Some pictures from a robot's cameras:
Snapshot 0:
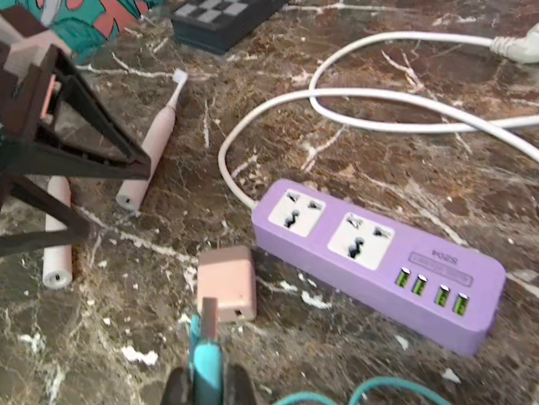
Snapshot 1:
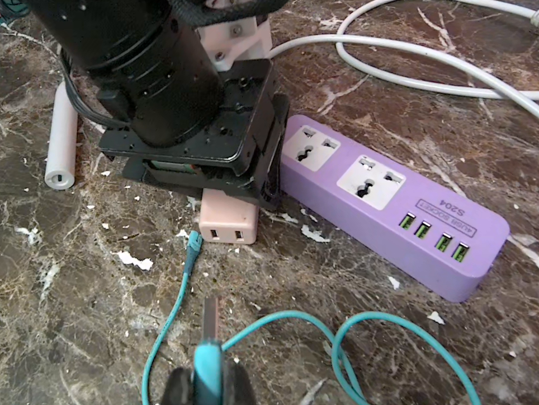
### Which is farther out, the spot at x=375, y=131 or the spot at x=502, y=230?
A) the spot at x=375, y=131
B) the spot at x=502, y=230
A

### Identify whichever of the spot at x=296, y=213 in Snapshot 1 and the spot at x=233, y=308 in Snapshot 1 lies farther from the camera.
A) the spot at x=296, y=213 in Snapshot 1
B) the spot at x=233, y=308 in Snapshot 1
A

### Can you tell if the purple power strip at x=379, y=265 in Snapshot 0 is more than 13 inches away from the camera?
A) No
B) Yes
A

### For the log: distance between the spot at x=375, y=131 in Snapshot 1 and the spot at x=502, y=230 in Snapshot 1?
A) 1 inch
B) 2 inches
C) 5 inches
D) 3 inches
C

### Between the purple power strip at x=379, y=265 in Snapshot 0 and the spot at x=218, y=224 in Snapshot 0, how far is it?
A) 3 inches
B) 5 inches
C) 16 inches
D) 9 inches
B

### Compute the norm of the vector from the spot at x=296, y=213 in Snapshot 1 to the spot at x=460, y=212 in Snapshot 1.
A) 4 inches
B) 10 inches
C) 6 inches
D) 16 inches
A

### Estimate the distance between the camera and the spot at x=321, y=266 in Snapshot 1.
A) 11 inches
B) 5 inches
A

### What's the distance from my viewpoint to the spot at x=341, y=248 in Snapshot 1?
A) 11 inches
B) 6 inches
A

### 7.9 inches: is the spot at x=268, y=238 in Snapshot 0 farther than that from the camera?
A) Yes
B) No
A

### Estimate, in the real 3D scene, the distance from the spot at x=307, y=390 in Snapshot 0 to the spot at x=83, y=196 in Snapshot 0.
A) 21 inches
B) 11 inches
B

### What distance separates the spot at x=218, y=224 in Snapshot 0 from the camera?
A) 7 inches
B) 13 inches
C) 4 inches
B

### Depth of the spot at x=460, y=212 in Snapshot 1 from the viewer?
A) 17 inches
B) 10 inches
B

